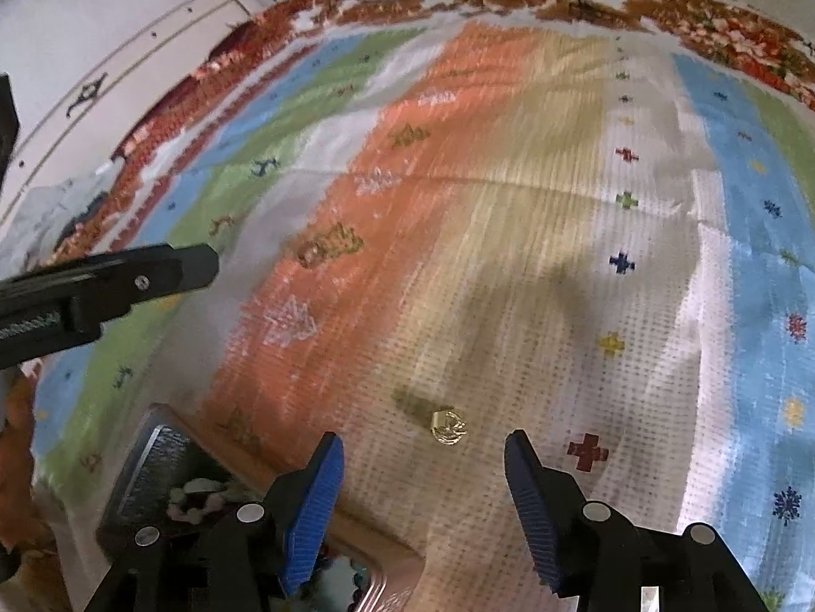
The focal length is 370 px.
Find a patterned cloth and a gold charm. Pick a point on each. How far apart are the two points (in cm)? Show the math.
Patterned cloth: at (466, 186), depth: about 24.9 cm
Gold charm: at (449, 430), depth: about 18.1 cm
Difference across the image: about 15.8 cm
Depth difference = 24.9 - 18.1 = 6.8 cm
Distance = sqrt(difference across the image^2 + depth difference^2) = sqrt(15.8^2 + 6.8^2) = 17.2 cm
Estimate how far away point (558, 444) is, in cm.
16.8
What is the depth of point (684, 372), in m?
0.164
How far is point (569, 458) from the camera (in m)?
0.163
